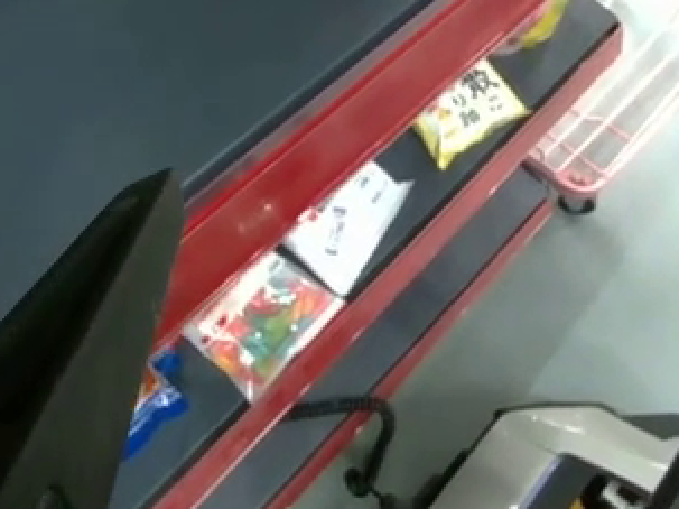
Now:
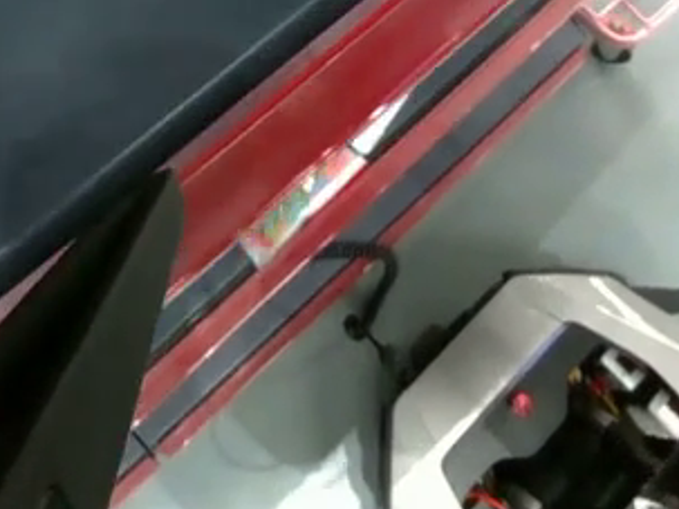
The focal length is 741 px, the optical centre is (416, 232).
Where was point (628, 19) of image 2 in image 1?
[586, 172]
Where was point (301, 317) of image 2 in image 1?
[300, 478]
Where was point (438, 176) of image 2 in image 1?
[425, 326]
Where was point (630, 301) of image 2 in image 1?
[622, 430]
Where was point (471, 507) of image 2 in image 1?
out of view
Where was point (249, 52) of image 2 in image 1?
[214, 158]
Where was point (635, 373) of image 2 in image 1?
[637, 504]
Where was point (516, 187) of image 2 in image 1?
[503, 333]
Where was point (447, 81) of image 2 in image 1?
[412, 225]
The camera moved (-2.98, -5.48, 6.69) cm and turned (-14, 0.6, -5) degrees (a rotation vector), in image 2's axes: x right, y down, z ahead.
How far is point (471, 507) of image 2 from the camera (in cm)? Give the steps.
Match in image 1: out of view, so can't triangulate
Depth by eye ≈ 97.5 cm
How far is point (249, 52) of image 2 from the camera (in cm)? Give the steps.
Match in image 1: (214, 158)
Lens distortion: small
Corrected for the turn = (214, 158) rotated by (14, -0.6, 5) degrees = (209, -53)
Shift in y = -53 - 52 = -105 px
Pixels from centre = -53 - 232 = -285 px
Depth = (focal length × move down - pixels from centre × move ahead) / shift = (741 × (-5.48) - (-285) × 6.69) / (-105) = (-4060.68 - (-1906.65)) / (-105) = -2154.03 / (-105) = 20.5 cm
